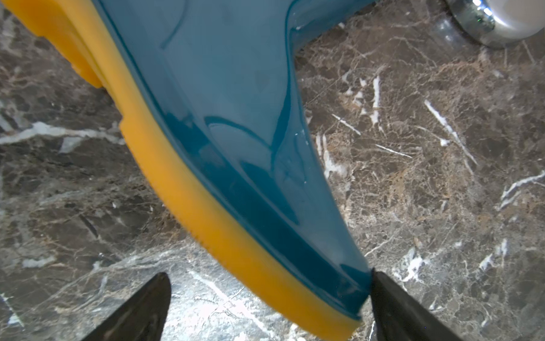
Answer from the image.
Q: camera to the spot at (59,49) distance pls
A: 10.7 cm
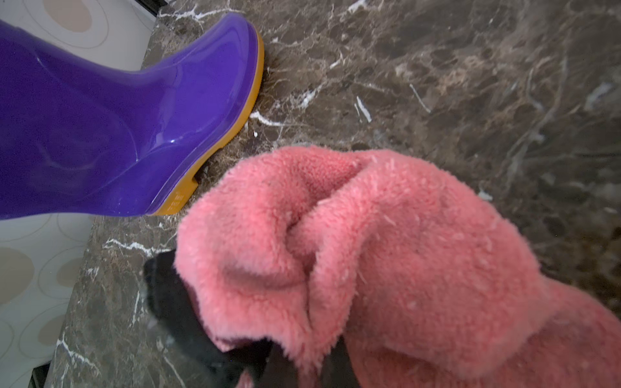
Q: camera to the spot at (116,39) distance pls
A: 43.7 cm
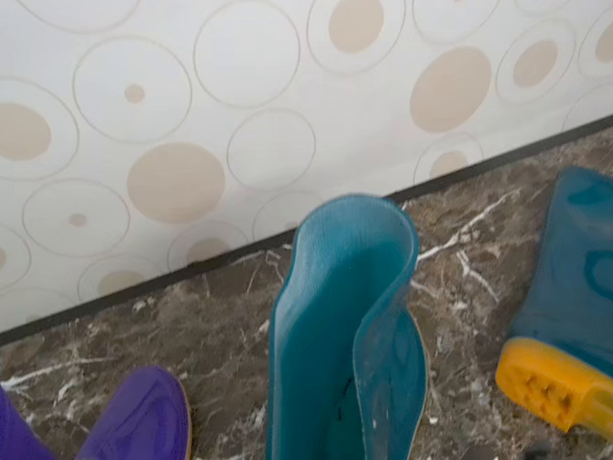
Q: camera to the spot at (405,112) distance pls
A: 54.9 cm
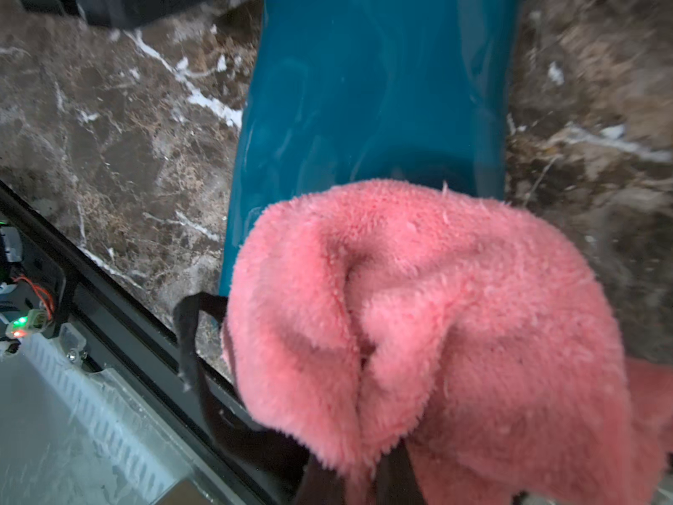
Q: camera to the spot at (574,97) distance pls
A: 12.2 cm
